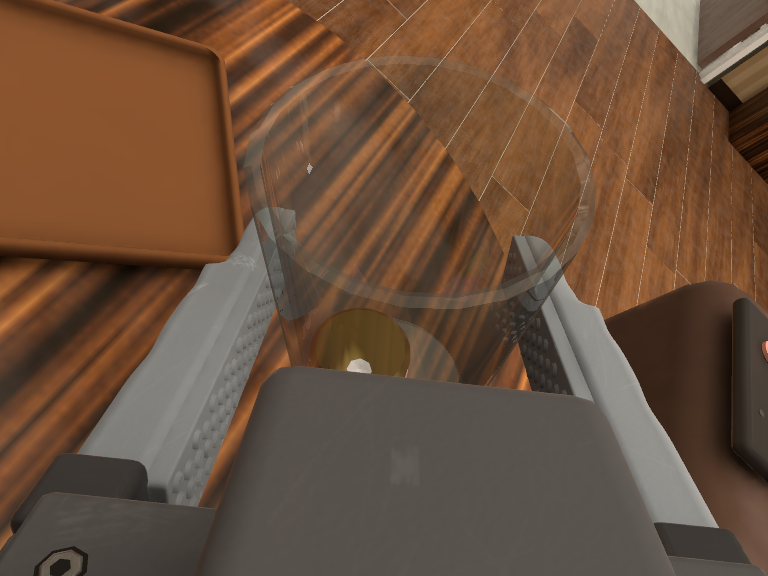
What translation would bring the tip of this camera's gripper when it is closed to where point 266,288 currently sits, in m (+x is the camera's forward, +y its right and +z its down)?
(-0.036, -0.033, 0.012)

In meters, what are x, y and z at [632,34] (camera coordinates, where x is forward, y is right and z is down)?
(2.542, 1.118, -1.140)

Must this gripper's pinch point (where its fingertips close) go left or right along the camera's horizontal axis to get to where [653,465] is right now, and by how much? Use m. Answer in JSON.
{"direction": "right", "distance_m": 0.037}

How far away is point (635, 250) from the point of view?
175.7 cm

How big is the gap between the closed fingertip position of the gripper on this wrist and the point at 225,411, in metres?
0.082

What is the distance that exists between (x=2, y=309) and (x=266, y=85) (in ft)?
0.576

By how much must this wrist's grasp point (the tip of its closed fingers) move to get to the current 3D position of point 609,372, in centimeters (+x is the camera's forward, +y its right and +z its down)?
(-6.0, 3.8, 2.8)

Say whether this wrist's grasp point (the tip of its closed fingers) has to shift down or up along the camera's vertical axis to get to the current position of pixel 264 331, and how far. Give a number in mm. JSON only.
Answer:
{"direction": "down", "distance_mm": 22}

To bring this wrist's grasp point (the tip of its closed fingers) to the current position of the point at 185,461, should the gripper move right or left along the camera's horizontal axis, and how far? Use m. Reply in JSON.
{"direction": "left", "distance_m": 0.035}

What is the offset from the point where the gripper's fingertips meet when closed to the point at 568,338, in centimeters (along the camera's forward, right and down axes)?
(-5.0, 3.4, 2.3)

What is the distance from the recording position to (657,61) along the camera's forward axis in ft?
8.466

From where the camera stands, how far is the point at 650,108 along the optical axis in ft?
7.553

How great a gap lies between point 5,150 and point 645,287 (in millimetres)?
1753

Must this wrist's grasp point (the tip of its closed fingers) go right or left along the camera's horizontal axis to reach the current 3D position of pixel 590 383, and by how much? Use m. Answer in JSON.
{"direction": "right", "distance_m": 0.033}

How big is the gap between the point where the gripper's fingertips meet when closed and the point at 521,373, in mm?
184

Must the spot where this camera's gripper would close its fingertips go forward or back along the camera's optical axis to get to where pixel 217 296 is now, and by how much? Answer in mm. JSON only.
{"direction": "back", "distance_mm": 51}

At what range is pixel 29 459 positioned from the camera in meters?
0.182

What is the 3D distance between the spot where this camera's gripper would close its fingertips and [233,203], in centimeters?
11.3

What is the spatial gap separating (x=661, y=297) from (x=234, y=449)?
0.504 meters

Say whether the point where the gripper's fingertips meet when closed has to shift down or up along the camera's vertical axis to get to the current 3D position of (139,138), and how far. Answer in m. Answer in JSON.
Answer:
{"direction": "up", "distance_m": 0.053}
